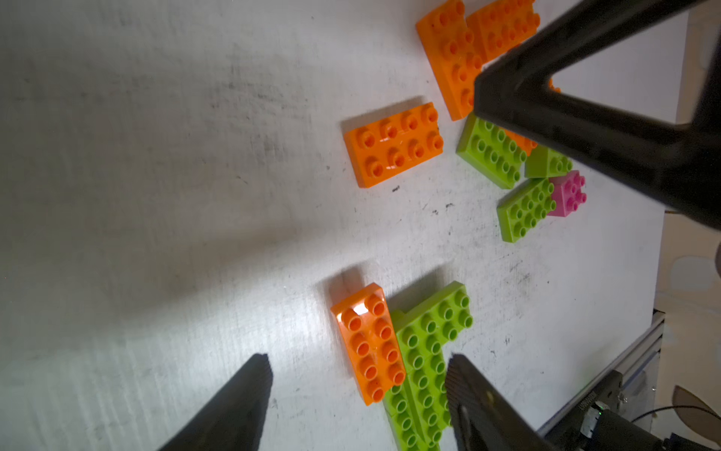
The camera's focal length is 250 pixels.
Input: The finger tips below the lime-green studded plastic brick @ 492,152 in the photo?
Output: yes
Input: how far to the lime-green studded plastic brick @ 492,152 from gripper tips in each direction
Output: 97 mm to the right; 49 mm up; 123 mm forward
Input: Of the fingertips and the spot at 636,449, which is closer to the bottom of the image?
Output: the spot at 636,449
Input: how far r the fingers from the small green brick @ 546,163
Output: approximately 216 mm
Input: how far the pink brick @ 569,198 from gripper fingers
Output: approximately 248 mm
